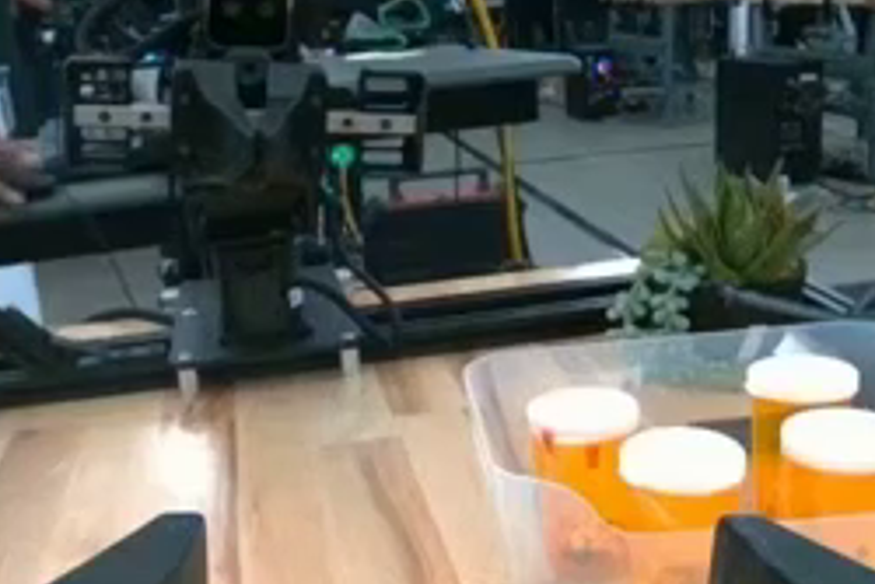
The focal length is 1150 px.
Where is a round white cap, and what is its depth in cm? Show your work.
Location: (589, 414)
Endpoints: (526, 414), (638, 414)
Span in pixels = 638 − 526 = 112 px
Physical span ≈ 4.5 cm
Distance = focal length × physical span / span in pixels = 1150 × 4.5 / 112 = 46.2 cm
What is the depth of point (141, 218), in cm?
114.1
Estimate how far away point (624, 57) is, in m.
4.979
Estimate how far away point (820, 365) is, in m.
0.490
